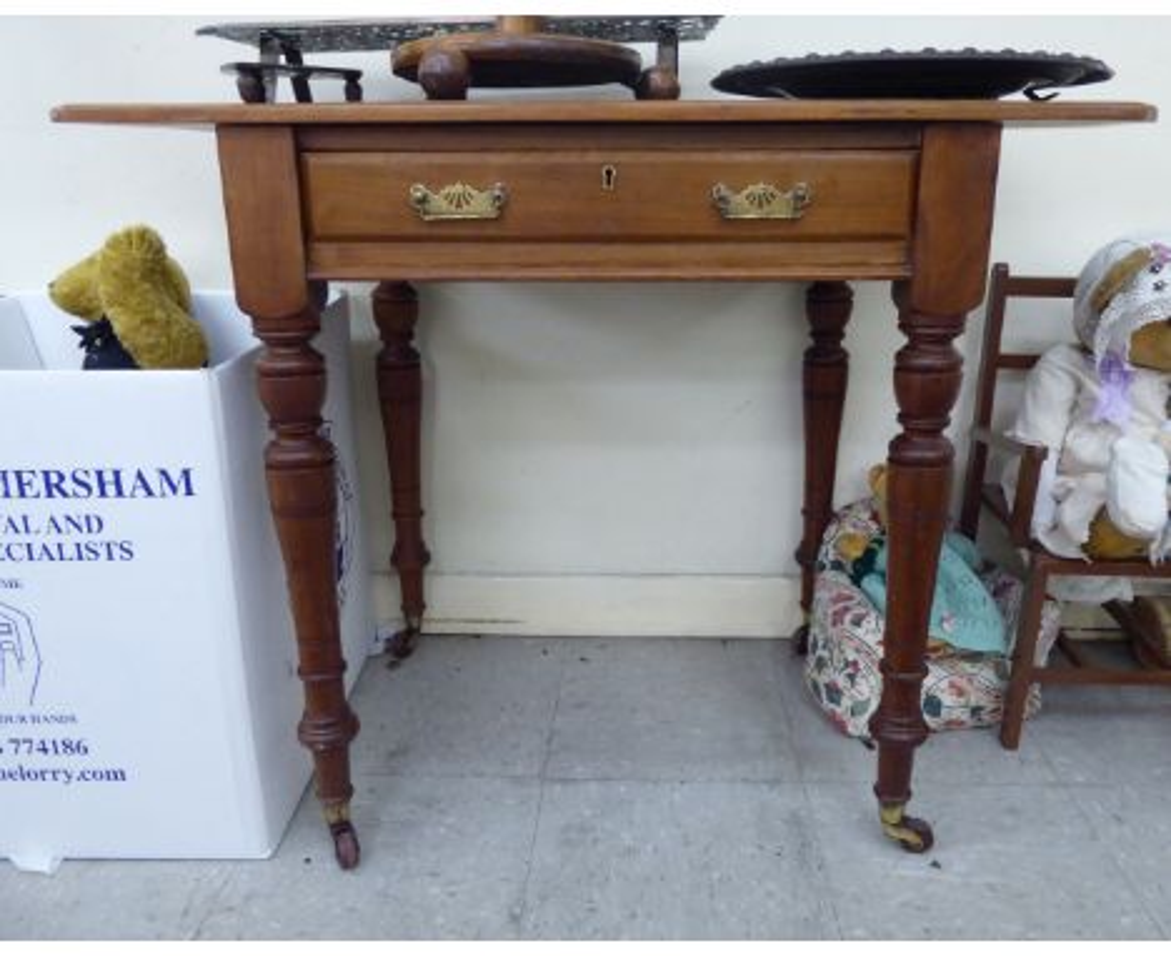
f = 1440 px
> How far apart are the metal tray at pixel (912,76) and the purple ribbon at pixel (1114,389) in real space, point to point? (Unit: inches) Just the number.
19.9
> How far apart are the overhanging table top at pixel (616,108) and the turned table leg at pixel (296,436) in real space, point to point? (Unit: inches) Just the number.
16.6
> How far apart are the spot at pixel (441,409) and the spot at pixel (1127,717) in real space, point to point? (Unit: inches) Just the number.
37.2
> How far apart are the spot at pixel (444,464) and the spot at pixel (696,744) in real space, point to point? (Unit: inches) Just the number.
20.4
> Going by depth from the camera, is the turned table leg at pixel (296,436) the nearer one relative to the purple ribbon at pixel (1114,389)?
Yes
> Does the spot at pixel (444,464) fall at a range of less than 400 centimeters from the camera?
Yes
